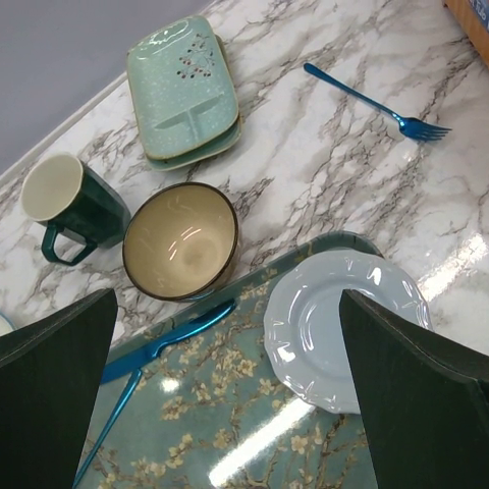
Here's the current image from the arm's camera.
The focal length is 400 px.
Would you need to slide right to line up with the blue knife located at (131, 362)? nope
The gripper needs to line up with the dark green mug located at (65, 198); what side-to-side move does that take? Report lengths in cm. left: 18.1 centimetres
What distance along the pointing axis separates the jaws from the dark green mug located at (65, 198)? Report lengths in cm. 22.8 centimetres
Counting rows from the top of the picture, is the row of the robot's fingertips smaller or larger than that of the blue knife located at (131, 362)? smaller
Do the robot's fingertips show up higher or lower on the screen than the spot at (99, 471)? higher
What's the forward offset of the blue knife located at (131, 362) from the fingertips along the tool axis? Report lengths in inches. 4.1 inches
